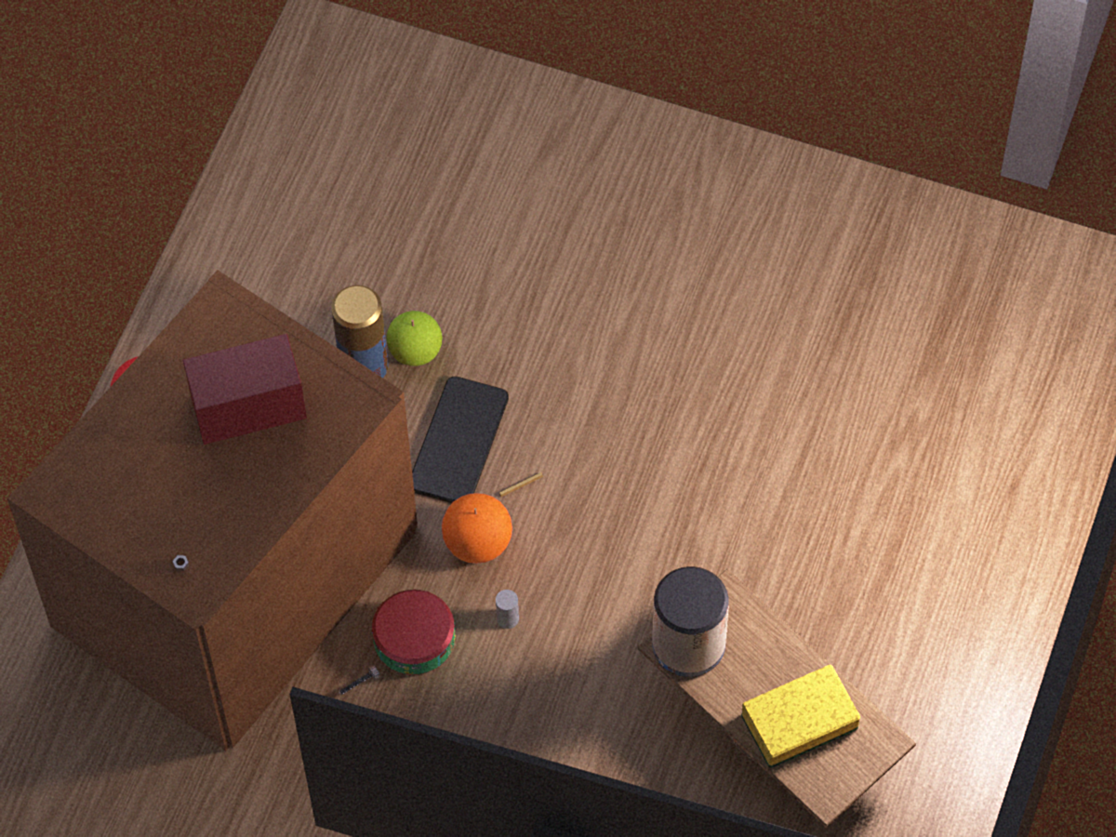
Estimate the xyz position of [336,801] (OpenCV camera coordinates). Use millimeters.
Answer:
(-212, 366, 3209)

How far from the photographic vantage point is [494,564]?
3532 millimetres

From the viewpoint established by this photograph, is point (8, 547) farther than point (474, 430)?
Yes

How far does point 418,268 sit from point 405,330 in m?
0.12

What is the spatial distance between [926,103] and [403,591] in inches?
66.22

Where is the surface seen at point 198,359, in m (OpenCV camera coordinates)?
(-0.347, -0.057, 3.236)

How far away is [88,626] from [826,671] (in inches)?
29.42

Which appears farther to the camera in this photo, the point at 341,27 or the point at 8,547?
the point at 8,547

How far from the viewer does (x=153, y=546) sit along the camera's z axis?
126.75 inches

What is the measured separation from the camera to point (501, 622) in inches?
137.24

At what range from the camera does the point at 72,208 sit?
189.04 inches

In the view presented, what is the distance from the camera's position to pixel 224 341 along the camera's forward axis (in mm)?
3327

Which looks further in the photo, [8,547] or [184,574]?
[8,547]

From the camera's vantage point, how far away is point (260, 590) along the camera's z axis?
3.25m

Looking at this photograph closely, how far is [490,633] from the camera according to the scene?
11.460ft

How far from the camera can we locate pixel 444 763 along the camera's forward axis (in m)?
3.04

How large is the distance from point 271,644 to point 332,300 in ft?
1.59
